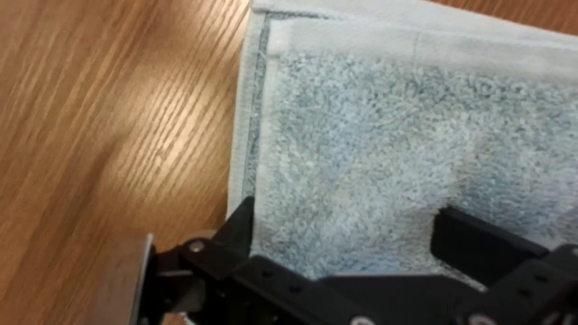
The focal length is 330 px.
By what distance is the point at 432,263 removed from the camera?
0.502 ft

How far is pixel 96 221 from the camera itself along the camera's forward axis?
0.518ft

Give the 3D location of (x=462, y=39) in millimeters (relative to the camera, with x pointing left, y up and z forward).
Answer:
(-71, 52, 137)

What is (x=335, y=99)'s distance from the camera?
142mm

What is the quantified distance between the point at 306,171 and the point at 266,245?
0.126 ft

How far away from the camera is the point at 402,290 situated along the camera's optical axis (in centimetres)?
8.8

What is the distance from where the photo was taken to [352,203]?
148 mm

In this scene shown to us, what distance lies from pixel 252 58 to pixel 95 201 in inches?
3.92

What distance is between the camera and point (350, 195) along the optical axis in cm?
14.8

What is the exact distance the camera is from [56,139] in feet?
0.506

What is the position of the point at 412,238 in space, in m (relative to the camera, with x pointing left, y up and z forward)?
(-0.056, -0.034, 0.151)

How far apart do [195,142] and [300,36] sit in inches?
2.59

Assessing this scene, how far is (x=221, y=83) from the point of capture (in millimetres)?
149

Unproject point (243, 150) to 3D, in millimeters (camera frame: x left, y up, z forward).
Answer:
(21, 6, 148)

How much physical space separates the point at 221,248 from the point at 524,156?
5.17 inches

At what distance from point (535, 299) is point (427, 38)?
4.06 inches

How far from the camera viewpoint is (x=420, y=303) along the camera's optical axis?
8.3cm

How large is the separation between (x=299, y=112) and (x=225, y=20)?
0.052m
